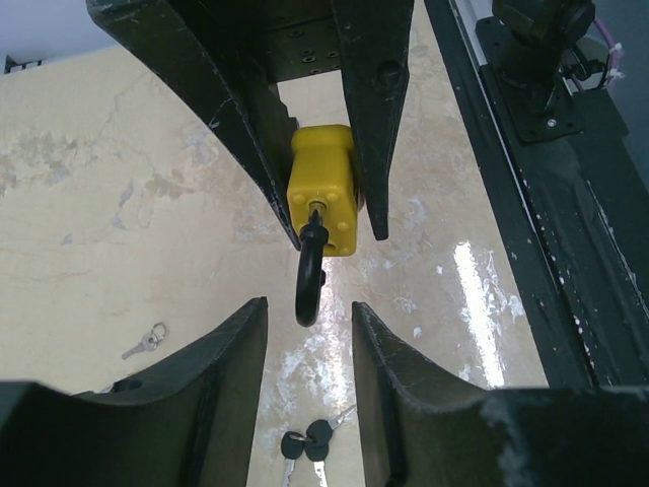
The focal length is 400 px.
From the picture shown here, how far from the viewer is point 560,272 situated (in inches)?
15.44

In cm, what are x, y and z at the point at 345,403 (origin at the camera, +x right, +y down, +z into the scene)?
(1.4, 15.2, 38.2)

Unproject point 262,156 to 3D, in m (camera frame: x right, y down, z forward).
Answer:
(-0.026, -0.033, 0.147)

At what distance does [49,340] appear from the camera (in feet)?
1.501

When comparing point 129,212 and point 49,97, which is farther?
point 49,97

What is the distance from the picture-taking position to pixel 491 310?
393 millimetres

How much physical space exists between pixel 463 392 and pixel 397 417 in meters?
0.015

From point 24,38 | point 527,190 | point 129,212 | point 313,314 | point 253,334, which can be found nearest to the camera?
point 253,334

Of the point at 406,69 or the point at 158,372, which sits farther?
the point at 406,69

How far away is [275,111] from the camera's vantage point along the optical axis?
0.552 ft

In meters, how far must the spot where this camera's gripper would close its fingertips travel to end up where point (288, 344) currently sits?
0.277

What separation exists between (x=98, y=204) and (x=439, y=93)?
467mm

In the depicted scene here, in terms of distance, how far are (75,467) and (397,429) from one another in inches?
1.68

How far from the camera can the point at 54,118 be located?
1.953 ft

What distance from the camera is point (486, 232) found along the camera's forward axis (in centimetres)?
42.3

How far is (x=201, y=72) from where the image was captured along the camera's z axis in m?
0.118

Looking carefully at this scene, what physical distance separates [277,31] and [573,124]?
16.74 inches

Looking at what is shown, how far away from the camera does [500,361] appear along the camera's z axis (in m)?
0.374

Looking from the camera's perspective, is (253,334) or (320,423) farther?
(320,423)

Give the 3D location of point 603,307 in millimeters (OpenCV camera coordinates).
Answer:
(260, 58, 372)

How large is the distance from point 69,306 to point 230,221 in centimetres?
21.9

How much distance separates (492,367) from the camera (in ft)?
1.226

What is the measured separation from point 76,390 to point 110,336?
0.064m

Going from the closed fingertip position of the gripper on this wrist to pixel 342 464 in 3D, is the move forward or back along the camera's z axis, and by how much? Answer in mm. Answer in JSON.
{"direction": "forward", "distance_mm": 214}

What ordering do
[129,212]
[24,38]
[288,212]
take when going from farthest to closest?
[24,38], [129,212], [288,212]

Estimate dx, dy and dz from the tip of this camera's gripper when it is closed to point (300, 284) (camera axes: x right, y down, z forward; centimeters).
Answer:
(-0.2, -1.1, -1.3)

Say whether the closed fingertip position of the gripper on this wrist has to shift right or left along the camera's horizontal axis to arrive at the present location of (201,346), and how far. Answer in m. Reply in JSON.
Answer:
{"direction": "left", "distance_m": 0.024}
